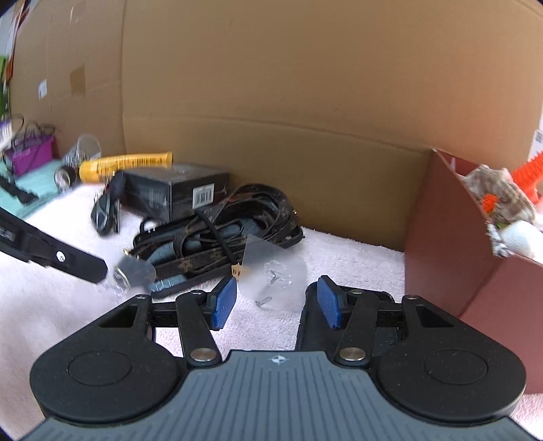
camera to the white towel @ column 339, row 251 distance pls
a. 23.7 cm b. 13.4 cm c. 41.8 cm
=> a
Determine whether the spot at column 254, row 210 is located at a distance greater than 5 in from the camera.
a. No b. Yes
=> b
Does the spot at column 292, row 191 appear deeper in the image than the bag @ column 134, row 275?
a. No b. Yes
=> b
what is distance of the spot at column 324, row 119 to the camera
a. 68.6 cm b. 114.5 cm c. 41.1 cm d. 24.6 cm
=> d
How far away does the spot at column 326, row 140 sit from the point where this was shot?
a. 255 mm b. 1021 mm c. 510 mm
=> a
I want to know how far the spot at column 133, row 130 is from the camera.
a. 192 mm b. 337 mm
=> b
